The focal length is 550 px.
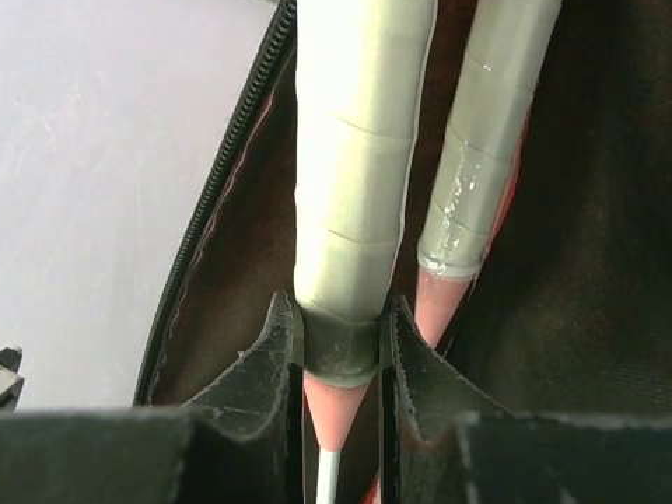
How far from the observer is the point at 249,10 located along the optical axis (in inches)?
30.32

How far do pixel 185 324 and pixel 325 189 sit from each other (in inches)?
4.44

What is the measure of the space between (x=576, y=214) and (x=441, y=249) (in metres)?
0.065

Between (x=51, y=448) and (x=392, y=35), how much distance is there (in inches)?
3.50

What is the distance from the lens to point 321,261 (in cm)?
12.2

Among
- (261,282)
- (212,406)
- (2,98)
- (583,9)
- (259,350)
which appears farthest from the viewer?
(2,98)

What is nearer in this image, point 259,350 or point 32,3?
point 259,350

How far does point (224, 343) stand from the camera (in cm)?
20.8

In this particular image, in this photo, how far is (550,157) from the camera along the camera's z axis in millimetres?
187

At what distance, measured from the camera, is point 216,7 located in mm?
748

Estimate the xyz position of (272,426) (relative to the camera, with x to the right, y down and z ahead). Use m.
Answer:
(-0.007, 0.021, 0.066)

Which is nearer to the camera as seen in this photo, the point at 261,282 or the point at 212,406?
the point at 212,406

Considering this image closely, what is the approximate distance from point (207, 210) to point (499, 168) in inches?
3.68

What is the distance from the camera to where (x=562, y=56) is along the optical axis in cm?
17.2

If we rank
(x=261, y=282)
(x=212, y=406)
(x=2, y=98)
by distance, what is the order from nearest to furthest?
(x=212, y=406) < (x=261, y=282) < (x=2, y=98)

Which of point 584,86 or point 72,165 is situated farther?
point 72,165

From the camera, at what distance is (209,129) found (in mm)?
759

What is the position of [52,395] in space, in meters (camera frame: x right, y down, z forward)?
(-0.353, 0.178, 0.697)

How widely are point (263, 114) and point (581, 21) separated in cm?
10.4

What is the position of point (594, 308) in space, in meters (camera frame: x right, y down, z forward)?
(0.094, 0.021, 0.195)

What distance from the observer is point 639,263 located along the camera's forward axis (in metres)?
0.185

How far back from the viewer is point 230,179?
0.576 feet

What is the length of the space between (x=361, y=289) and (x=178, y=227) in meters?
0.666
